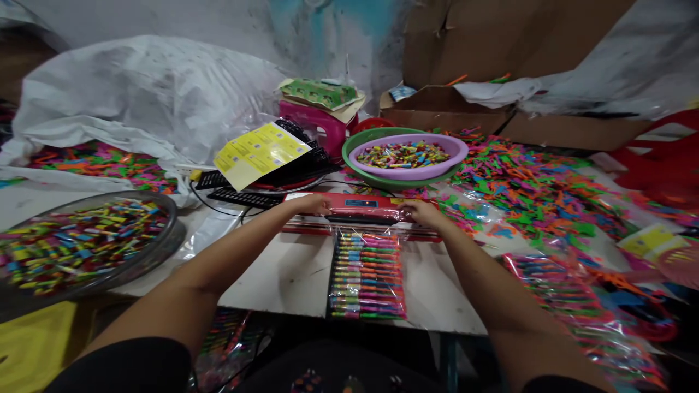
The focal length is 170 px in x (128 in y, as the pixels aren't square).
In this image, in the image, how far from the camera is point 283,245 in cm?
46.3

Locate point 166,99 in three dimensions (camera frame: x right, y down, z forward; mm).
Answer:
(-533, -392, 525)

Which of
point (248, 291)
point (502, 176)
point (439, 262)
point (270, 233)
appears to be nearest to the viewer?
point (270, 233)

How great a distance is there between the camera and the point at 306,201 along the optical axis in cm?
35.4

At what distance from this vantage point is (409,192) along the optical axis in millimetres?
604

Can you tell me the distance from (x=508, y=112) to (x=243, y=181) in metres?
0.983

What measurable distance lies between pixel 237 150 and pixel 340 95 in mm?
374

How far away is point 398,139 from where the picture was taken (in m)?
0.626

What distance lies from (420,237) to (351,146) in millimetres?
434

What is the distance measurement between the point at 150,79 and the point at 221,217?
57.4cm

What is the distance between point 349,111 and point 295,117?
18.3cm

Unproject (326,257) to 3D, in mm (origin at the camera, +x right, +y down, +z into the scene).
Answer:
(-40, 205, 444)

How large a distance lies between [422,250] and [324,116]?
618 millimetres

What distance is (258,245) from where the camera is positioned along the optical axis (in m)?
0.274

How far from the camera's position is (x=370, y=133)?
68.9cm

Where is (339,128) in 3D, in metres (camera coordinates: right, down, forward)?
(-0.009, -0.317, 0.604)

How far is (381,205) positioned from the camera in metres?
0.468

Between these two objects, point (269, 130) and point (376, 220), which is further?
point (269, 130)

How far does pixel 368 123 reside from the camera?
0.706 metres

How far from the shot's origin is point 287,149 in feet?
1.647

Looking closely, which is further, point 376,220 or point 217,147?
point 217,147

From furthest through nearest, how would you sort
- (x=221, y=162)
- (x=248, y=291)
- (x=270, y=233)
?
(x=221, y=162), (x=248, y=291), (x=270, y=233)

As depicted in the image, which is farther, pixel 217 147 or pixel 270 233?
pixel 217 147
